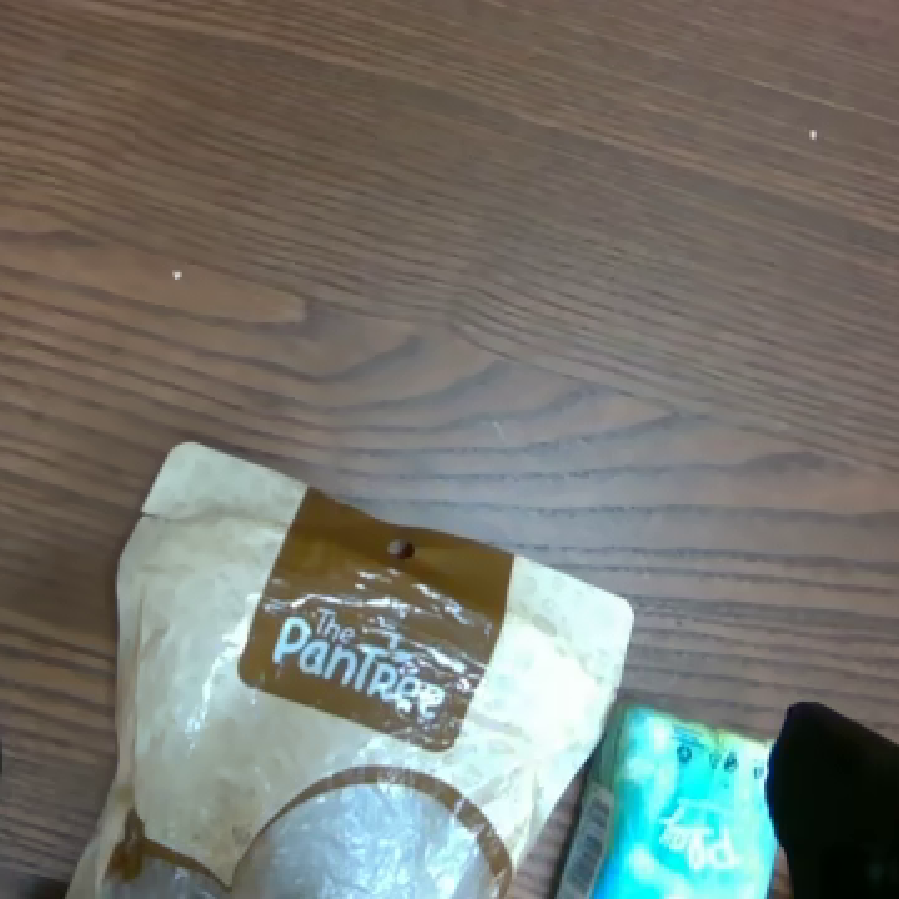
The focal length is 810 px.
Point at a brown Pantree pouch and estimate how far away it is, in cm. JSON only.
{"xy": [370, 665], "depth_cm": 23.0}
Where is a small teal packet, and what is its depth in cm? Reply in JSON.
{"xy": [677, 827], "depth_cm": 23.0}
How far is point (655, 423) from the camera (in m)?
0.278
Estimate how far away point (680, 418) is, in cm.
27.9
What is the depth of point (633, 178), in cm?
29.2
